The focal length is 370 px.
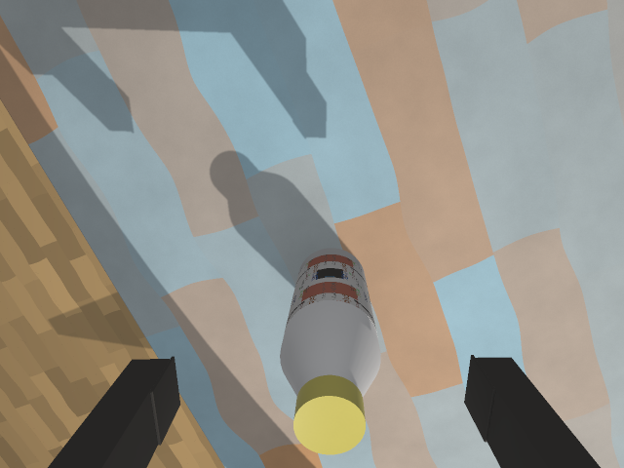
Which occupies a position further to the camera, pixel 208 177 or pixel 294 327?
pixel 208 177

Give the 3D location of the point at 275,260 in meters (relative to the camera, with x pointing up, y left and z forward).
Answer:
(-0.021, 0.029, 0.297)

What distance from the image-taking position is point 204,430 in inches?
13.71

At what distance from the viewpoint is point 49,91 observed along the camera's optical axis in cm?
27.0

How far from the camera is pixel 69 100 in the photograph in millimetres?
272

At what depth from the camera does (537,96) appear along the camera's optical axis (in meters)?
0.252

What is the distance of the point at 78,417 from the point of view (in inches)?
44.08

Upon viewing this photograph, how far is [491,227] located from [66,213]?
99.3 centimetres

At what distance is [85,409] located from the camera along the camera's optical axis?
110.9 centimetres

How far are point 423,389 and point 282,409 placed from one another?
5.02 inches

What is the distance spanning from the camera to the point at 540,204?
0.272 m

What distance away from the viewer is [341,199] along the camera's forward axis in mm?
280

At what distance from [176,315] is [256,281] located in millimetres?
75

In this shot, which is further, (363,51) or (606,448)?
(606,448)

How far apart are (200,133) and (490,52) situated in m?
0.209

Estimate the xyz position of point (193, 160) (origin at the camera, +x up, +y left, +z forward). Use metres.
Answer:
(0.054, 0.087, 0.278)
